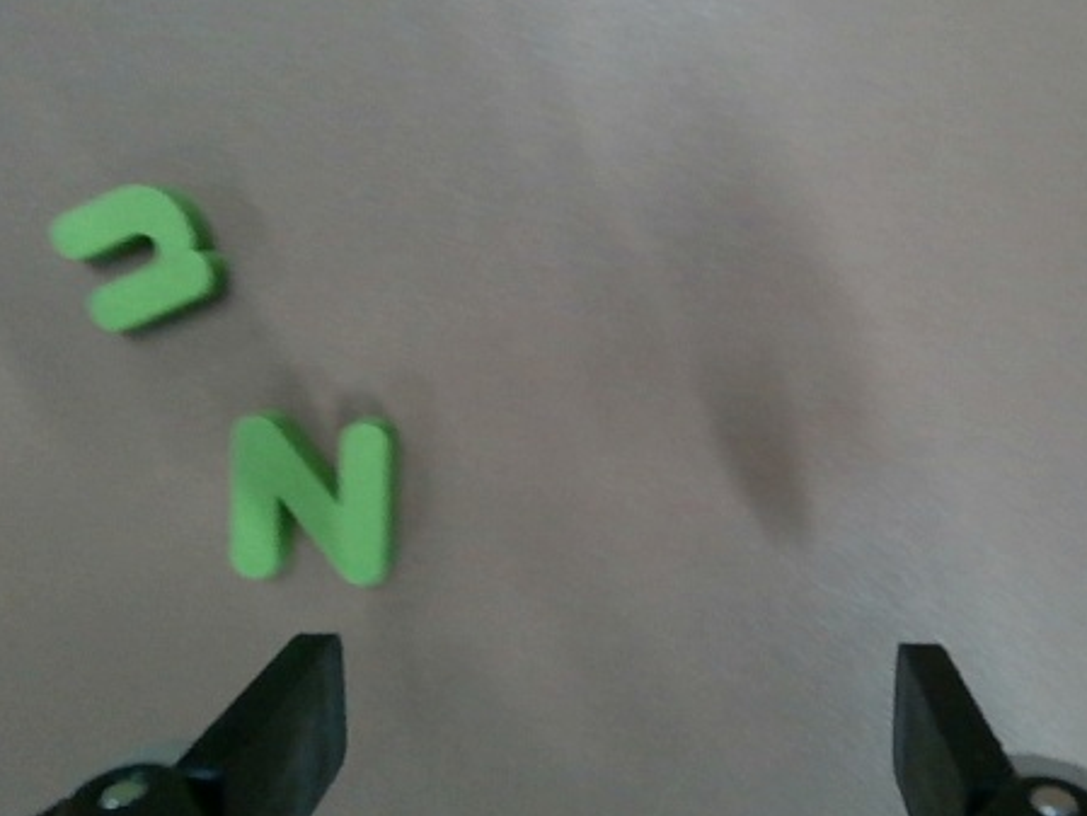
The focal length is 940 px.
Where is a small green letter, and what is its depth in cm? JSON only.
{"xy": [185, 274], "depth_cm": 17.4}
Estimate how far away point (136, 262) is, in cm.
18.0
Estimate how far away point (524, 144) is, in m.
0.178
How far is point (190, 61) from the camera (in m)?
0.175
